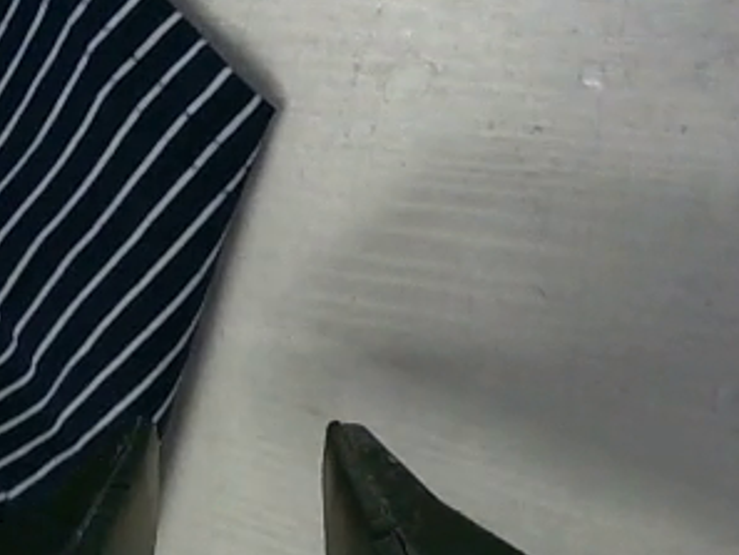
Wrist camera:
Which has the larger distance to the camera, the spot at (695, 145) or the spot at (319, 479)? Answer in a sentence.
Given the spot at (695, 145) and the spot at (319, 479), the farther one from the lens is the spot at (319, 479).
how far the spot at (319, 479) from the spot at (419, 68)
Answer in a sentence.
The spot at (319, 479) and the spot at (419, 68) are 7.7 cm apart.
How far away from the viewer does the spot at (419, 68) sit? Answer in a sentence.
From the lens, the spot at (419, 68) is about 15.0 cm away.
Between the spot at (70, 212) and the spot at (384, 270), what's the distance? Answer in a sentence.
Measured in 3D, the distance from the spot at (70, 212) to the spot at (384, 270) is 6.1 cm.
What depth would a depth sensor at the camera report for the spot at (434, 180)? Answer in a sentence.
The spot at (434, 180) sits 15.5 cm from the camera.
